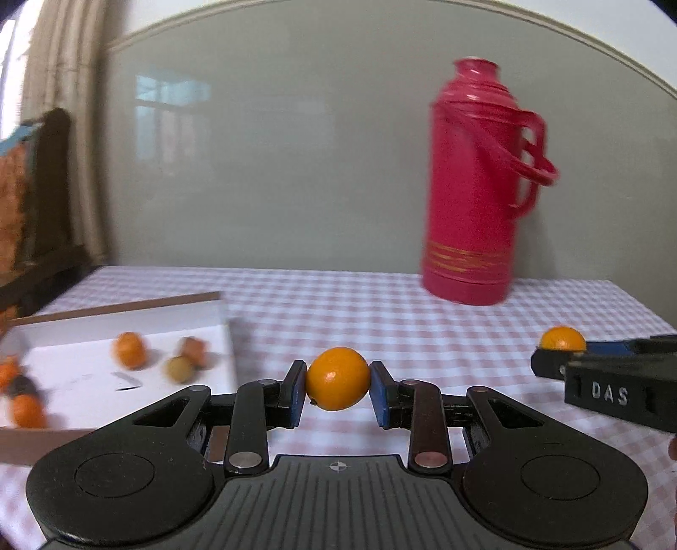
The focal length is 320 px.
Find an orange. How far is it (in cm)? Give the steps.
Pixel: (339, 377)
Edge pixels: (338, 347), (338, 410)
Apparent size = 410 - 347 = 63 px
Real size ≈ 2.9 cm
Distance = focal length · real size / apparent size = 320 · 2.9 / 63 = 14.7 cm
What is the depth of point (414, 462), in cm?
6.1
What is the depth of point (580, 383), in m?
0.12
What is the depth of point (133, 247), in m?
0.62
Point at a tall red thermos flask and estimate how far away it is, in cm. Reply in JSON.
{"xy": [476, 205], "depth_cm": 38.8}
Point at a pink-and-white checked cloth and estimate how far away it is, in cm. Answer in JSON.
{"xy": [285, 316], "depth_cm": 40.4}
